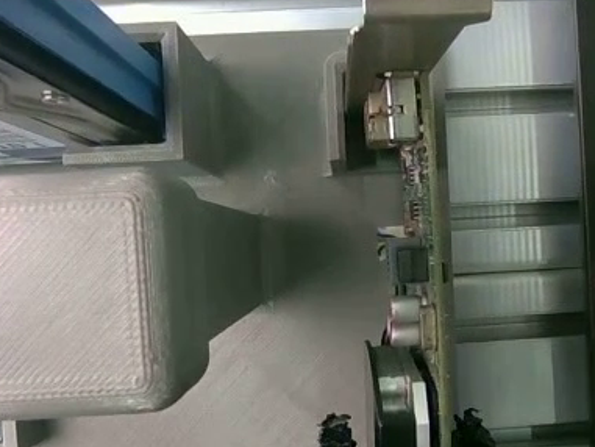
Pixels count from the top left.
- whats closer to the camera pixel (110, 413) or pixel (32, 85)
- Pixel (110, 413).
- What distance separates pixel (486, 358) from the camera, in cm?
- ~20.9 cm.
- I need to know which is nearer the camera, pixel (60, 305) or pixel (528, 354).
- Pixel (60, 305).
